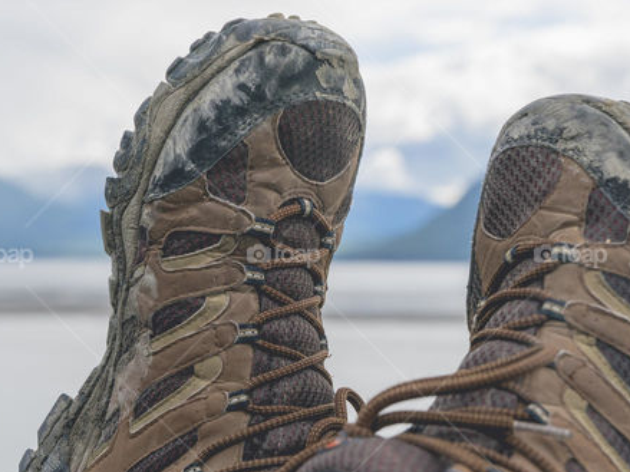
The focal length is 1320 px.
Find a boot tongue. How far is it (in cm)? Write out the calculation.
Pixel: (294, 340)
Edge pixels: (280, 452), (297, 217)
Span in pixels = √((297 − 280)² + (452 − 217)²) = 236 px
Physical span ≈ 10.4 cm
Distance = focal length × physical span / span in pixels = 1320 × 10.4 / 236 = 58.2 cm
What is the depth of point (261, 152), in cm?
58.4
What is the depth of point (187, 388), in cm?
56.4
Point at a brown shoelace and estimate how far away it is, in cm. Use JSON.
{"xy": [294, 365], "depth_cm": 56.9}
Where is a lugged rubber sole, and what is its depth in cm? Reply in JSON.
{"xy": [122, 238], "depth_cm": 60.5}
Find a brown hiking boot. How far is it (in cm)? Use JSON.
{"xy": [204, 307], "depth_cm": 58.2}
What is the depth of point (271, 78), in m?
0.575
